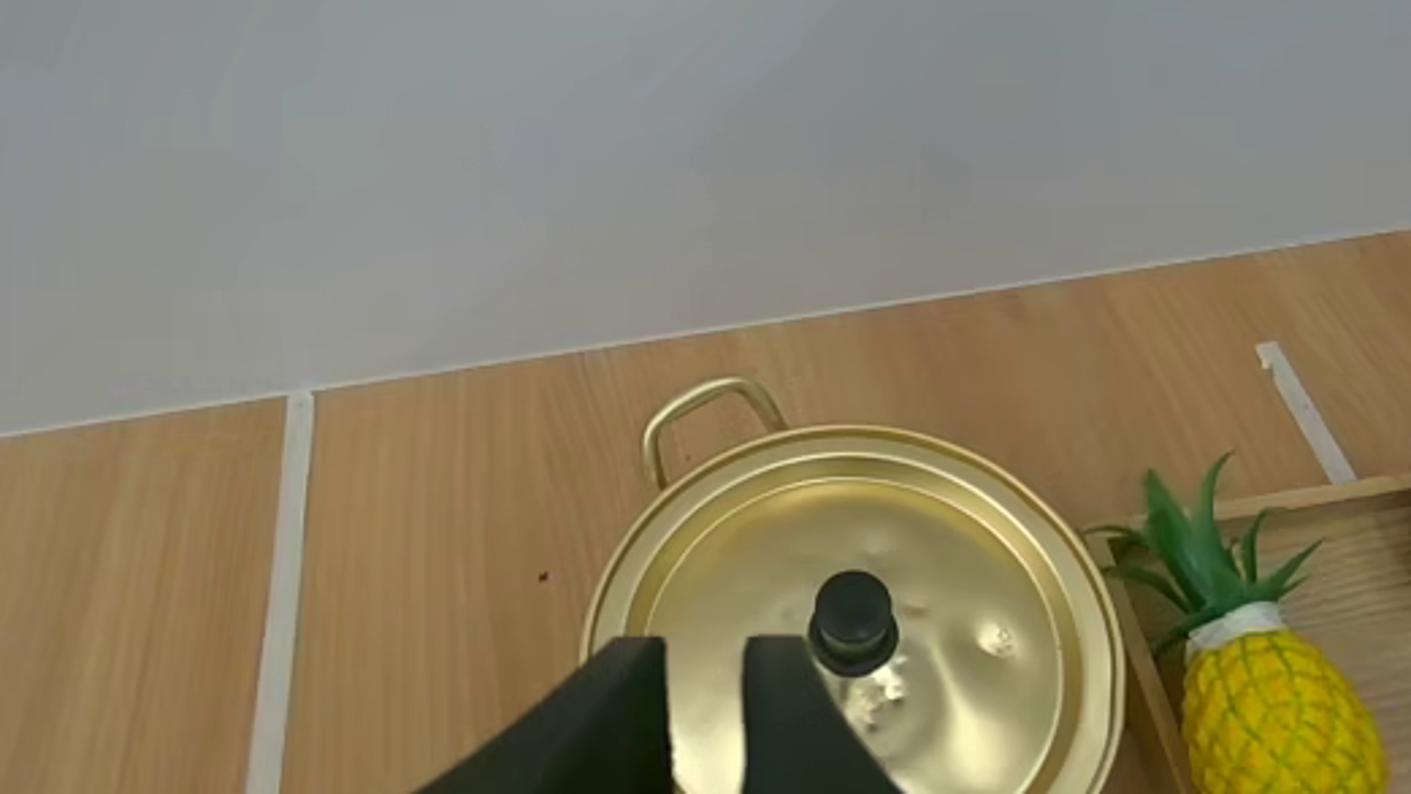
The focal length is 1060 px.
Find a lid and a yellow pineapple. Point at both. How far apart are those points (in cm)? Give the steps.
Lid: at (949, 608), depth: about 34.1 cm
Yellow pineapple: at (1285, 757), depth: about 32.0 cm
Difference in the image plane: about 10.9 cm
Depth difference = 34.1 - 32.0 = 2.1 cm
Distance = sqrt(difference in the image plane^2 + depth difference^2) = sqrt(10.9^2 + 2.1^2) = 11.1 cm
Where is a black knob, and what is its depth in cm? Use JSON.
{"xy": [851, 630], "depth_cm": 30.8}
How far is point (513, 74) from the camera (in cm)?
37.3
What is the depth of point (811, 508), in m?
0.37
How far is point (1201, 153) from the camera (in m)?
0.47
